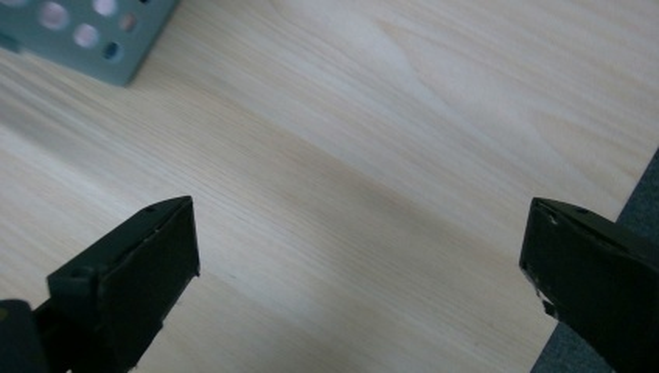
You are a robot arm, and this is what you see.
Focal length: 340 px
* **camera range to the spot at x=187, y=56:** 17 cm
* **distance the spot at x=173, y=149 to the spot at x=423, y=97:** 13 cm
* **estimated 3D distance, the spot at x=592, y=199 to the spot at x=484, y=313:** 7 cm
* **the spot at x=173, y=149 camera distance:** 17 cm
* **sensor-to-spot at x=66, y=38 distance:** 13 cm
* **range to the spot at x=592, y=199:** 16 cm
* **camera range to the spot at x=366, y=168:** 16 cm
